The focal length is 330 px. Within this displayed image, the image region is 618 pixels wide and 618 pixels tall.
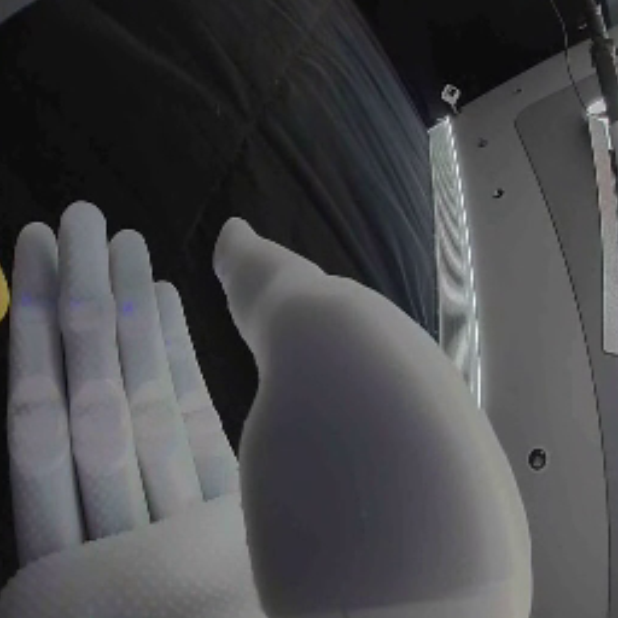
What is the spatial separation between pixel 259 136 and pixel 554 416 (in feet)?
4.733

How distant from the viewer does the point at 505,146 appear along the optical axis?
6.504 feet

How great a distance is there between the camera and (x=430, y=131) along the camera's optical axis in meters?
2.640

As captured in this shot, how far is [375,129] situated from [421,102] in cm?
122.8

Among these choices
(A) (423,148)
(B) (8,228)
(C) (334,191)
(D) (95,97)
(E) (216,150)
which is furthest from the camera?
(A) (423,148)

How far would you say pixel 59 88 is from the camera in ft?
1.545

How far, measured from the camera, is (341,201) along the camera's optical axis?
1.208 meters

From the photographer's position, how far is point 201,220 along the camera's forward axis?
2.295ft

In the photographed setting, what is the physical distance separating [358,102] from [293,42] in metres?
0.479

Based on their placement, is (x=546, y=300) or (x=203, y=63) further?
(x=546, y=300)

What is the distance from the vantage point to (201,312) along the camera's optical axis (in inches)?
25.91

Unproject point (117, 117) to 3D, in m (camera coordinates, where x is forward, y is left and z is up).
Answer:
(0.567, 0.393, 0.338)

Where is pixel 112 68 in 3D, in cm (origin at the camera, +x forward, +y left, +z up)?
(57.0, 42.2, 44.7)

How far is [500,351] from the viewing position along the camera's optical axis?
1469 millimetres

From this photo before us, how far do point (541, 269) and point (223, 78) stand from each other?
1.629 m

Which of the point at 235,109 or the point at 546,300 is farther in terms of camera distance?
the point at 546,300

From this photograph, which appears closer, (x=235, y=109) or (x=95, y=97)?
(x=95, y=97)

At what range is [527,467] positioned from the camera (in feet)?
3.777

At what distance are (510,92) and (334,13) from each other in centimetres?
152.7

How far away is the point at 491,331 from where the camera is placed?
154.9cm

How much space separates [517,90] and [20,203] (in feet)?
9.888

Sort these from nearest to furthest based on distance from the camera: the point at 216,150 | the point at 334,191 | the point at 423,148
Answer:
the point at 216,150 < the point at 334,191 < the point at 423,148

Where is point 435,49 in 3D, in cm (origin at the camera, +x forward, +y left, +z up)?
(223.1, -104.7, 165.5)
